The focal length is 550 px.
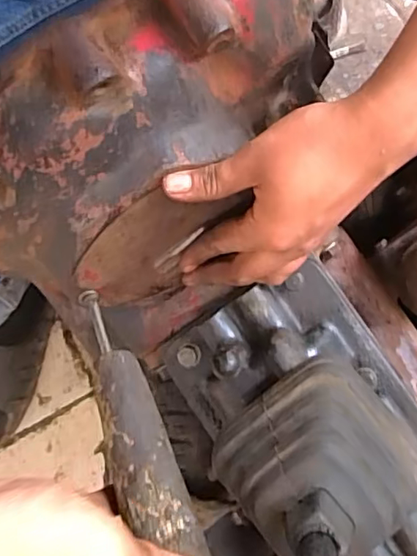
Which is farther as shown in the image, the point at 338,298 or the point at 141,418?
the point at 338,298

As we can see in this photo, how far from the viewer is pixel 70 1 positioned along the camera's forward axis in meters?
0.387

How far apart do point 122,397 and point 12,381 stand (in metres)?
0.446

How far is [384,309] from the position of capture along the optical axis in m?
0.438

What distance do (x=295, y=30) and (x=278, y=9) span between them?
0.018 m

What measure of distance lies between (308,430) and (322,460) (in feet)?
0.059

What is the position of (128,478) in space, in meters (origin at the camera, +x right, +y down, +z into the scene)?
(-0.038, 0.099, 0.307)

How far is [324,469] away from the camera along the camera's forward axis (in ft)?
0.995

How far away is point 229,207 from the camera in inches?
14.98

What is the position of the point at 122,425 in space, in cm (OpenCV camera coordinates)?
(-4.5, 7.7, 32.5)

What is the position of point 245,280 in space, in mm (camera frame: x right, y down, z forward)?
(26, 0, 375)

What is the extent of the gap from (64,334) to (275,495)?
0.518 metres

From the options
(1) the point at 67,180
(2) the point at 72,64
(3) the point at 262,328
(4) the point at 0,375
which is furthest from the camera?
(4) the point at 0,375

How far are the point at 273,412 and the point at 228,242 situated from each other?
0.349ft

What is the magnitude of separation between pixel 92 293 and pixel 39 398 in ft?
1.357

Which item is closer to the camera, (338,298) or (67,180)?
(67,180)

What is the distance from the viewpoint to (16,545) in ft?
0.732

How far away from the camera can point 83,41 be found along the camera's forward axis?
299 mm

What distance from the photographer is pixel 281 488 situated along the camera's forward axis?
0.309 metres

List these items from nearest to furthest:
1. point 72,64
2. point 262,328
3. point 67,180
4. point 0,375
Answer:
1. point 72,64
2. point 67,180
3. point 262,328
4. point 0,375

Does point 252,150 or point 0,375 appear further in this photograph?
point 0,375

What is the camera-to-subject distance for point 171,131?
0.345 metres

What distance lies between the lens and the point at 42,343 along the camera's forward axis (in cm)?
76.0
